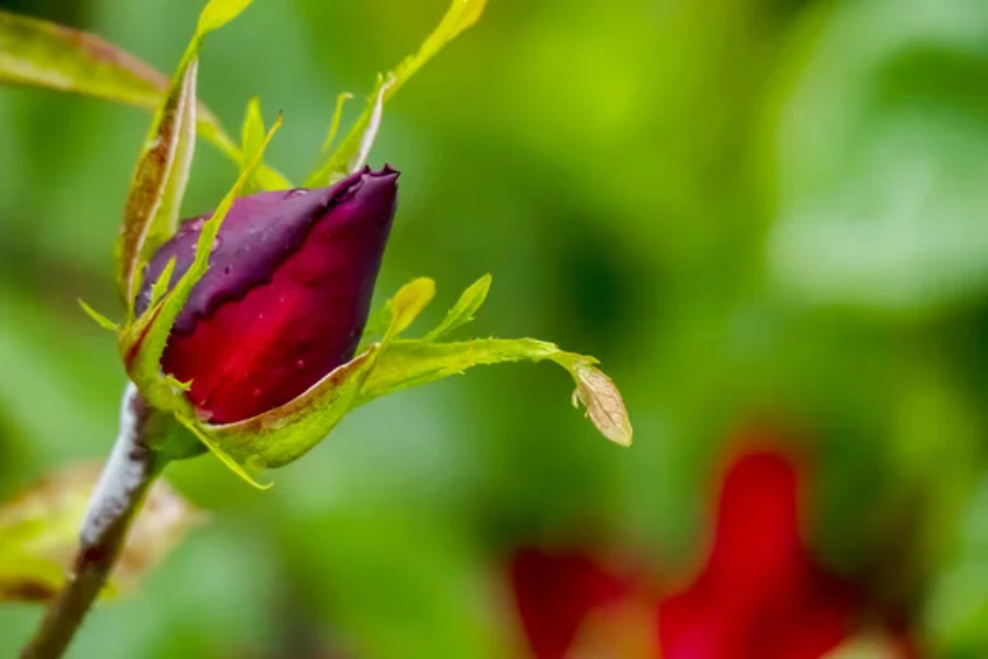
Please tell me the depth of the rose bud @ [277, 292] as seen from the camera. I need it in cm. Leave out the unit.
19.7
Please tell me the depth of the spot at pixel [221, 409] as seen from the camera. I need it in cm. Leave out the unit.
20.0
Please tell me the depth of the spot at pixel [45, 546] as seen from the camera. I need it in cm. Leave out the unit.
25.5
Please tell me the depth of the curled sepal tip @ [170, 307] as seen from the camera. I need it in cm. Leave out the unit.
19.4
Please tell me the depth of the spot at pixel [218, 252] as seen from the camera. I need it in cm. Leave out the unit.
19.8
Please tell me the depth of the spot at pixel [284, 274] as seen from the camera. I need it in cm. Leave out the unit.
19.7
